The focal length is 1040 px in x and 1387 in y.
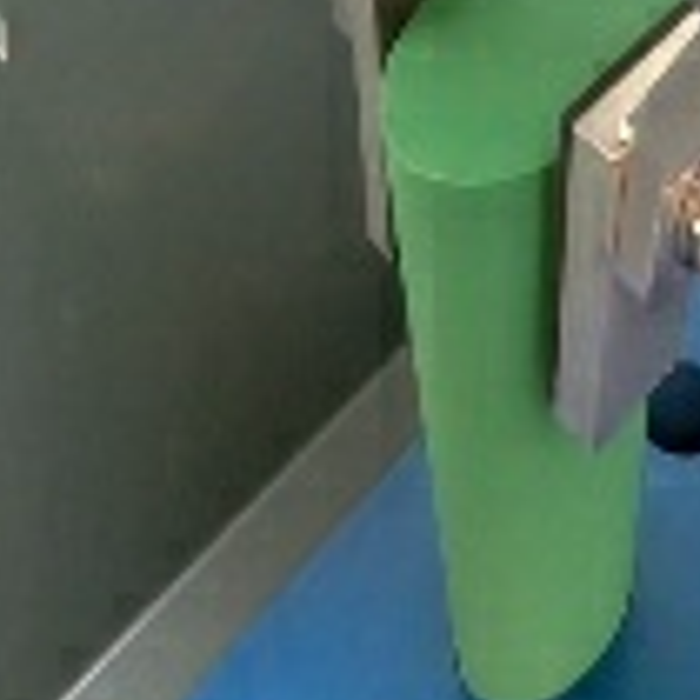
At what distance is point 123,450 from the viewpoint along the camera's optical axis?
266 mm

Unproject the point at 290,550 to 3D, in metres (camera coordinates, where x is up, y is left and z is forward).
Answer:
(-0.042, 0.016, 0.289)

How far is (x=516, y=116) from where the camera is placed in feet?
0.41

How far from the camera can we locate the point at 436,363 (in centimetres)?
14.4

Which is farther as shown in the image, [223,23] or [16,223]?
[223,23]

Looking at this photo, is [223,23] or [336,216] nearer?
[223,23]

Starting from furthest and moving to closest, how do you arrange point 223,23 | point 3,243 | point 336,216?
point 336,216, point 223,23, point 3,243

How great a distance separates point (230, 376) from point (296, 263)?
0.096 feet

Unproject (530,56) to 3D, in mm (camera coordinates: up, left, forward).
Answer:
(27, -22, 128)

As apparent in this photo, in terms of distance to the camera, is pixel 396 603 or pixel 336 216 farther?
pixel 336 216

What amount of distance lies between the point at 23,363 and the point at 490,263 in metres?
0.15

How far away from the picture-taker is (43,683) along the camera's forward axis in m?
0.26

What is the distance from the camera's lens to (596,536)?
17.1 cm

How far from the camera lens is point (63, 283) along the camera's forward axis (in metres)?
0.25

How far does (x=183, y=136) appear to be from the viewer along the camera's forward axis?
0.26 meters

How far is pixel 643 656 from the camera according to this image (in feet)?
0.66

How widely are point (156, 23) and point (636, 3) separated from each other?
0.15m

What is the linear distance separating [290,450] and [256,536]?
2.0cm

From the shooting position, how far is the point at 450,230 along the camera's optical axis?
12.6cm

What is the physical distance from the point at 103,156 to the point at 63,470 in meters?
0.06

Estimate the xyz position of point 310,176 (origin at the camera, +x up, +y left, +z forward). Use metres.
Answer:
(0.034, 0.010, 0.283)

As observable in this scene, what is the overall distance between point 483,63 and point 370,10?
1.6 cm

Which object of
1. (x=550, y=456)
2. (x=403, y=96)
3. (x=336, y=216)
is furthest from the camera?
(x=336, y=216)
